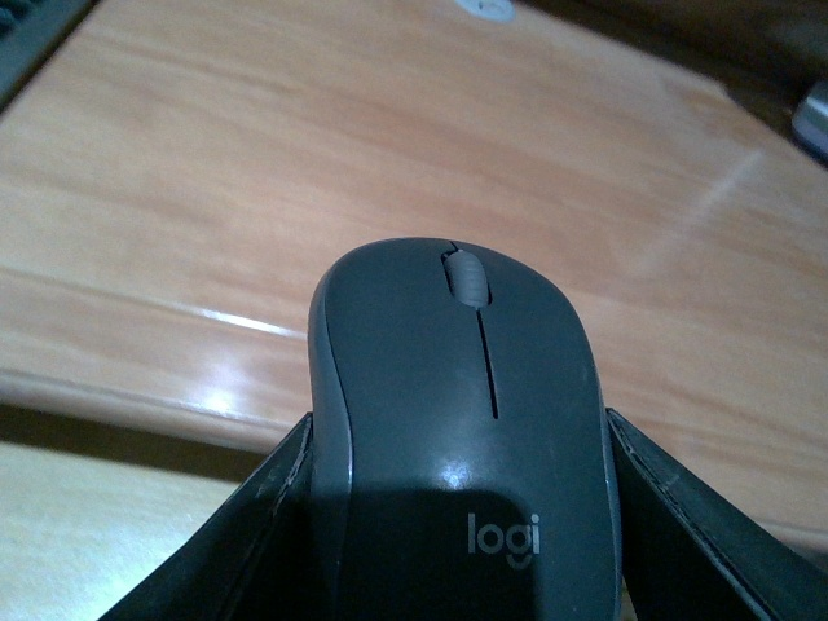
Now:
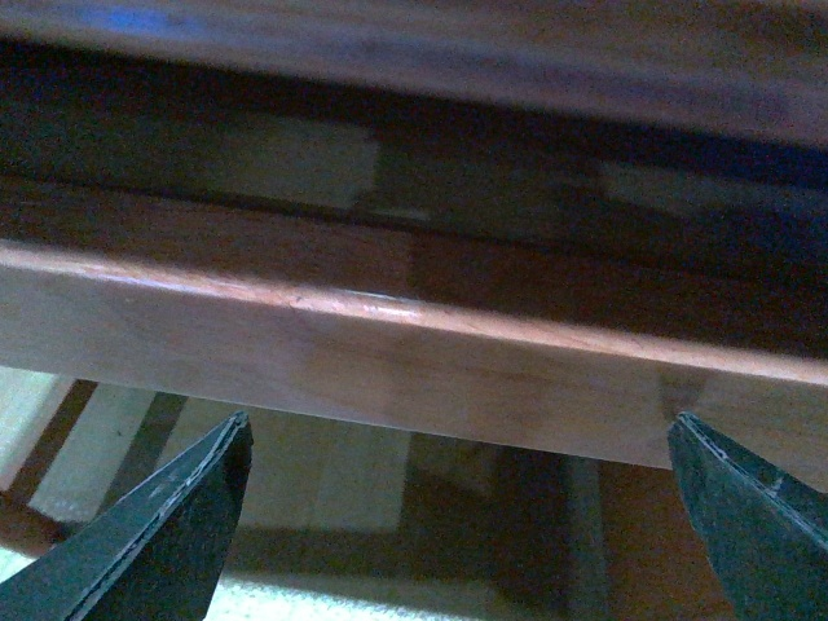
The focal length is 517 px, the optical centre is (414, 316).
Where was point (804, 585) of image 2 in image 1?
on the gripper
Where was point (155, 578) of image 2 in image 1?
on the gripper
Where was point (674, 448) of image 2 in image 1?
on the gripper
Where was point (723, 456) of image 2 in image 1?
on the gripper
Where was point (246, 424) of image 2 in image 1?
on the gripper
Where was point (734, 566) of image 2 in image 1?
on the gripper
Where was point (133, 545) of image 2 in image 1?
on the gripper
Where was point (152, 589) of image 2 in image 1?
on the gripper
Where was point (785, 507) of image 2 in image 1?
on the gripper
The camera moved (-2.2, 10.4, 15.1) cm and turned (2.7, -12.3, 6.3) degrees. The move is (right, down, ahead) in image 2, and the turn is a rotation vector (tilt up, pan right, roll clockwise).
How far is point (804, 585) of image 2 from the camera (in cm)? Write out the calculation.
Same point in image 1: it moves with the camera, so can't triangulate
Estimated depth ≈ 7.1 cm
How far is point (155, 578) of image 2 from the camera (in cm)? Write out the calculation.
Same point in image 1: it moves with the camera, so can't triangulate
Estimated depth ≈ 7.1 cm
